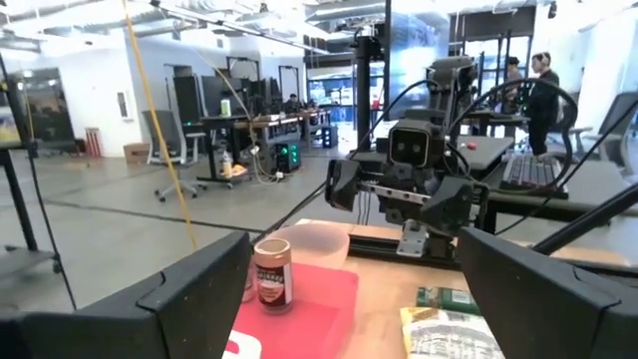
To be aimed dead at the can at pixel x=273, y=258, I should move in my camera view down.
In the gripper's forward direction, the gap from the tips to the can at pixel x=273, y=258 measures 34cm.
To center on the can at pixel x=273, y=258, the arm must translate left.
